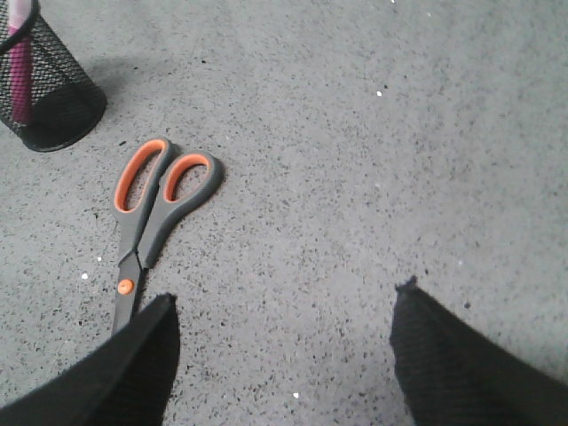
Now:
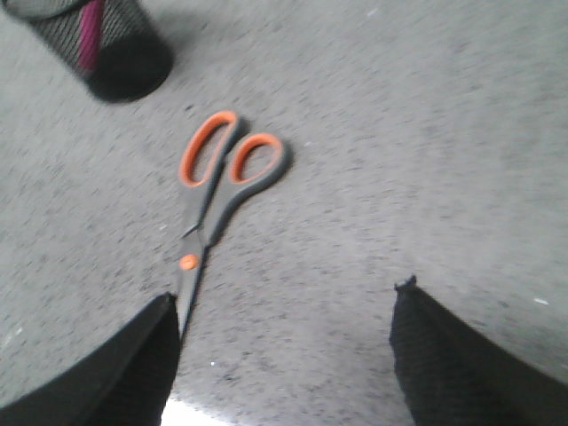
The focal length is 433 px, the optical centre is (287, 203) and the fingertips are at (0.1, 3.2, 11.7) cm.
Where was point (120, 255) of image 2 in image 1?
[57, 293]
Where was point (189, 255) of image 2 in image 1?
[125, 279]
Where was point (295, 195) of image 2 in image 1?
[230, 206]
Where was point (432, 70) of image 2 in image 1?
[348, 77]
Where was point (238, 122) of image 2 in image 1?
[169, 147]
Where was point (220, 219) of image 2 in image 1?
[155, 240]
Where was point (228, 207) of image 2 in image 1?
[163, 226]
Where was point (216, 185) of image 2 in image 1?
[150, 208]
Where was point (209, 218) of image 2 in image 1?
[144, 241]
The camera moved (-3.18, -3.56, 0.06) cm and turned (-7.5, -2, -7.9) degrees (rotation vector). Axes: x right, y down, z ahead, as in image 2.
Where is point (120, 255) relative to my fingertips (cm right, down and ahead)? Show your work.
Same point in image 1: (57, 293)
Lens distortion: small
Corrected for the turn = (57, 293) rotated by (7.5, 2, 7.9) degrees = (73, 204)
Parallax in y = 204 − 255 = -51 px
Pixels from centre = 204 − 203 = 1 px
Depth = (focal length × move down − pixels from centre × move ahead) / parallax = (433 × (-3.56) − 1 × 0.06) / (-51) = (-1541.48 − 0.06) / (-51) = -1541.54 / (-51) = 30.2 cm
Right of the camera = (x − centre x) × depth / focal length = (120 − 287) × 30.2 / 433 = -11.6 cm
Down from the camera = (y − centre y) × depth / focal length = (255 − 203) × 30.2 / 433 = 3.6 cm
Offset = (right, down, depth) − fingertips = (-11.6, 3.6, 30.2) − (0.1, 3.2, 11.7) = (-11.7, 0.4, 18.5) cm
Would the fingertips close on that exact spot? no
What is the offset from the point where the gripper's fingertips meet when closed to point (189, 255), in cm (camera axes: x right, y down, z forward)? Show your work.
Same point in image 1: (125, 279)
Lens distortion: small
Corrected for the turn = (125, 279) rotated by (7.5, 2, 7.9) degrees = (139, 200)
Parallax in y = 200 − 255 = -55 px
Pixels from centre = 200 − 203 = -3 px
Depth = (focal length × move down − pixels from centre × move ahead) / parallax = (433 × (-3.56) − (-3) × 0.06) / (-55) = (-1541.48 − (-0.18)) / (-55) = -1541.3 / (-55) = 28.0 cm
Right of the camera = (x − centre x) × depth / focal length = (189 − 287) × 28.0 / 433 = -6.3 cm
Down from the camera = (y − centre y) × depth / focal length = (255 − 203) × 28.0 / 433 = 3.4 cm
Offset = (right, down, depth) − fingertips = (-6.3, 3.4, 28.0) − (0.1, 3.2, 11.7) = (-6.4, 0.2, 16.3) cm
Would the fingertips close on that exact spot? no
